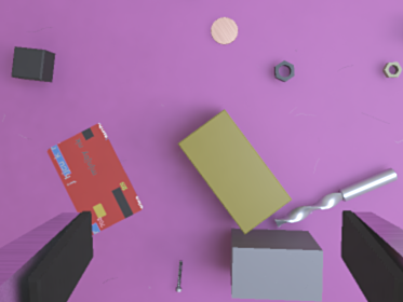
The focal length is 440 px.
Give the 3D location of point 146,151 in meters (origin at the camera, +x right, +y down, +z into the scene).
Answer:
(-0.049, 0.000, 0.391)

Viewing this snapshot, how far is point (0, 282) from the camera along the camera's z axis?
72 mm

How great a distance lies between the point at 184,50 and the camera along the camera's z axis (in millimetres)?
382

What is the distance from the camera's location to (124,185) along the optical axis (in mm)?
393

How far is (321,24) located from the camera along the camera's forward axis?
375 millimetres

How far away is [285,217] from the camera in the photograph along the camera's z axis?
1.253 ft

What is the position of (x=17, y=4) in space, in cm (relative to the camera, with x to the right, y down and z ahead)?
(-16.4, -13.2, 38.5)

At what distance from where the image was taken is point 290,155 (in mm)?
385

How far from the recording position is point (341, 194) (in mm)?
376

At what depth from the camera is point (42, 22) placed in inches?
15.17

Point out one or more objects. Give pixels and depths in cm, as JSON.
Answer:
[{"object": "block", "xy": [275, 265], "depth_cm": 33.6}, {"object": "nut", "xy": [286, 65], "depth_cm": 37.1}, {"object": "coin", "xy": [224, 31], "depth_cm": 37.7}, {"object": "box", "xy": [235, 171], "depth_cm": 34.5}, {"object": "bolt", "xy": [179, 277], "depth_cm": 39.4}, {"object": "card", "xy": [95, 178], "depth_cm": 39.4}]
